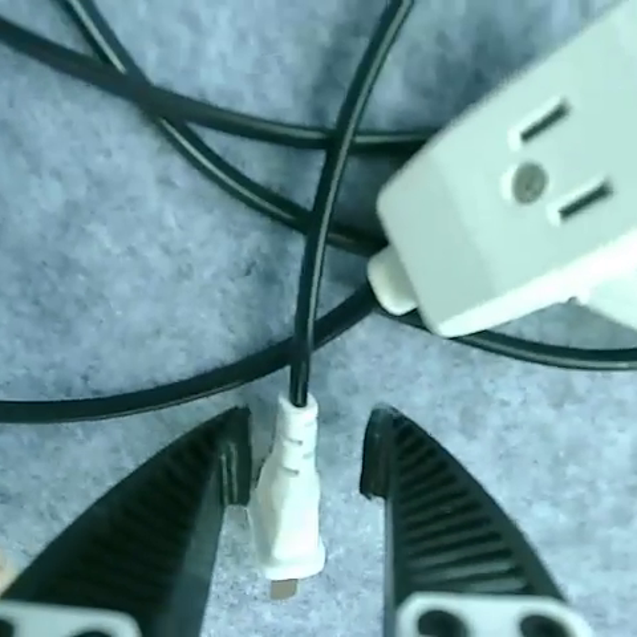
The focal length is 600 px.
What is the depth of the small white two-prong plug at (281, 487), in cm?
12.7
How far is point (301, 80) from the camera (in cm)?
10.4
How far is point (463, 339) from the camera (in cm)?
11.8
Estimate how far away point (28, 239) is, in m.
0.120
